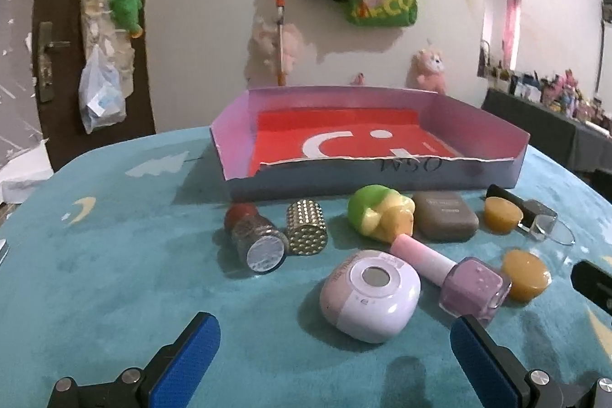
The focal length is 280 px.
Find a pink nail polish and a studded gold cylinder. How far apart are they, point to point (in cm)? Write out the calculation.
Pink nail polish: at (459, 282), depth ≈ 13.8 cm
Studded gold cylinder: at (306, 228), depth ≈ 17.1 cm
Gap across the image ≈ 8.8 cm
Depth gap = 17.1 − 13.8 = 3.3 cm
Total distance = √(gap across the image² + depth gap²) = √(8.8² + 3.3²) = 9.4 cm
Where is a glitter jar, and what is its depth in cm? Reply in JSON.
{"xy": [257, 242], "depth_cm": 15.3}
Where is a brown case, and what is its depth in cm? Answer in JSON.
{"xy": [445, 216], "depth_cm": 19.2}
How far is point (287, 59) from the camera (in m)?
1.031
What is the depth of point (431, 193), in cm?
21.5
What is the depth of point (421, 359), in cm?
12.2
